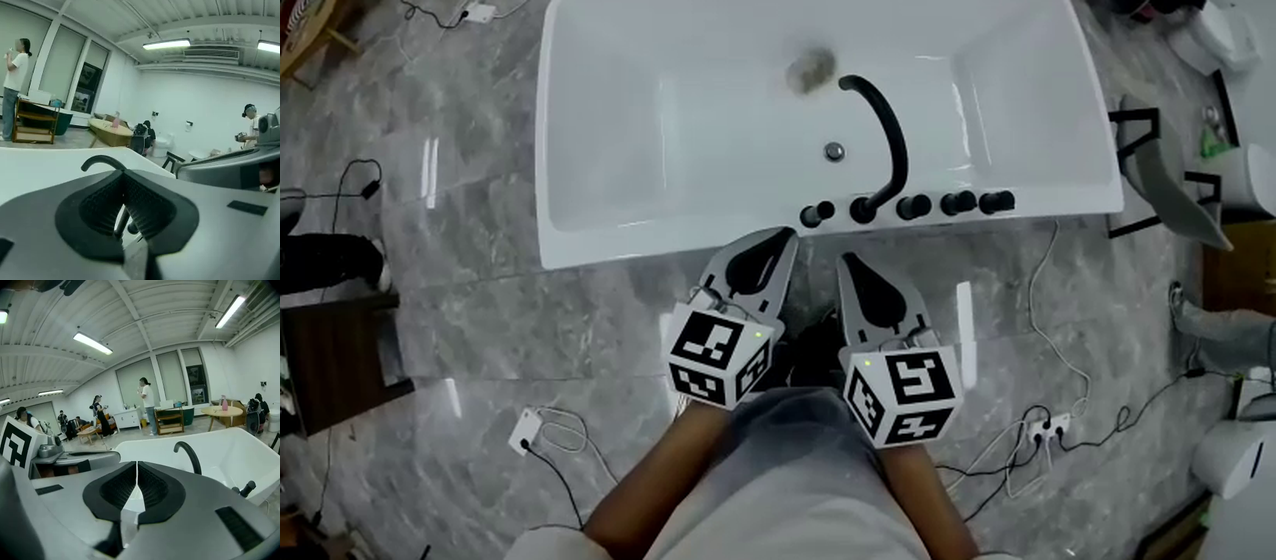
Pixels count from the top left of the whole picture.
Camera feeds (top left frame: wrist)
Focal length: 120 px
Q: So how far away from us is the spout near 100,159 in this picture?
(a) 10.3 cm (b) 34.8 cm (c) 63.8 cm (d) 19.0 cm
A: b
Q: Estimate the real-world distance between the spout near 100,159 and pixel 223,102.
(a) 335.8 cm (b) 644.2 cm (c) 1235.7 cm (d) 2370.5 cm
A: a
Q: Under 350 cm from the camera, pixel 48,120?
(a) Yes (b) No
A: a
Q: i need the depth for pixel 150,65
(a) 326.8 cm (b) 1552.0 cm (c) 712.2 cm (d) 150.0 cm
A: a
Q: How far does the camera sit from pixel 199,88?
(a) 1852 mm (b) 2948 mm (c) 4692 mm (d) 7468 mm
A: b
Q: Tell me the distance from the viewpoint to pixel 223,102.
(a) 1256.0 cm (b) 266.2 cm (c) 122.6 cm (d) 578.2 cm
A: b
